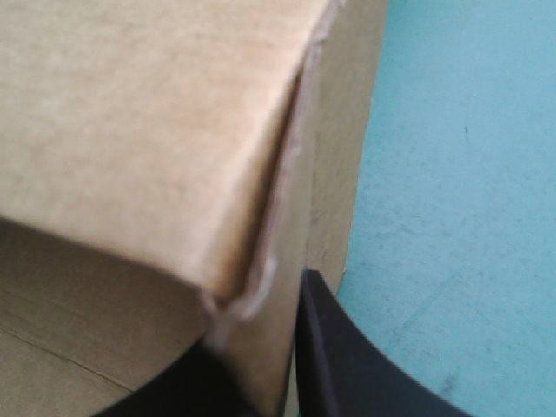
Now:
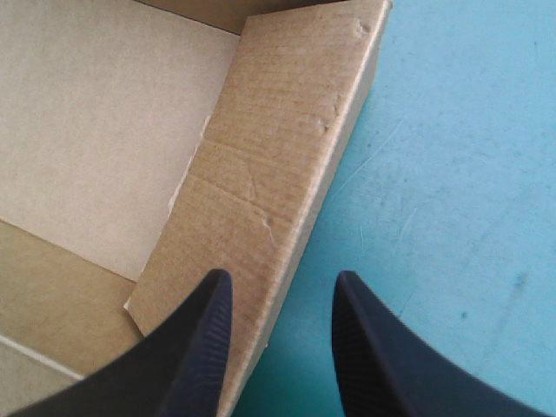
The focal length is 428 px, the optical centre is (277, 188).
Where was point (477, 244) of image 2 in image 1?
[398, 333]
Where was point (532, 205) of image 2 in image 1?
[463, 293]
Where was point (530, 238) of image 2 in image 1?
[460, 332]
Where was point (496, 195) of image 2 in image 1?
[422, 277]
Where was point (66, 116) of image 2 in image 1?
out of view
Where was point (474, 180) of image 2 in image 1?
[399, 257]
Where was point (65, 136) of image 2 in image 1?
out of view
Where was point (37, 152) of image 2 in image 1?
out of view
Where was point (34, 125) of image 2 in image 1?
out of view
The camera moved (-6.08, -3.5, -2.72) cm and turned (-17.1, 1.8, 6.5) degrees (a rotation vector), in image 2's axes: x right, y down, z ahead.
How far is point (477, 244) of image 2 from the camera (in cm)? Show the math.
In image 1: (398, 333)
Lens distortion: small
Without the rotation = (398, 333) rotated by (17.1, -1.8, -6.5) degrees = (386, 187)
Disparity in x = 386 - 477 = -91 px
Pixels from centre = 386 - 277 = 109 px
Depth = (focal length · move right - pixels from centre · move ahead) / disparity = (428 · (-6.08) - 109 · (-2.72)) / (-91) = (-2602.24 - (-296.48)) / (-91) = -2305.76 / (-91) = 25.3 cm
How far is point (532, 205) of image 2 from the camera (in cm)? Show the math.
In image 1: (463, 293)
Lens distortion: small
Without the rotation = (463, 293) rotated by (17.1, -1.8, -6.5) degrees = (447, 143)
Disparity in x = 447 - 532 = -85 px
Pixels from centre = 447 - 277 = 170 px
Depth = (focal length · move right - pixels from centre · move ahead) / disparity = (428 · (-6.08) - 170 · (-2.72)) / (-85) = (-2602.24 - (-462.4)) / (-85) = -2139.84 / (-85) = 25.2 cm
